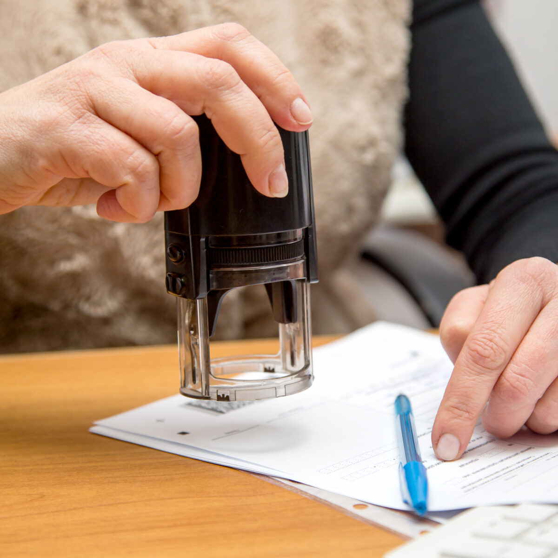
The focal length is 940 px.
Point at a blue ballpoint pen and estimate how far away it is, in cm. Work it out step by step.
Position in the image: (410, 458)
Opposite edges: (401, 395), (418, 514)
Apparent size = √((418 - 401)² + (514 - 395)²) = 120 px
True size ≈ 4.6 cm
Distance from the camera = focal length × true size / apparent size = 940 × 4.6 / 120 = 36.0 cm
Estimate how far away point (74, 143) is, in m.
0.37
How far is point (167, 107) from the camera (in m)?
0.36
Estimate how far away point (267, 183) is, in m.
0.35
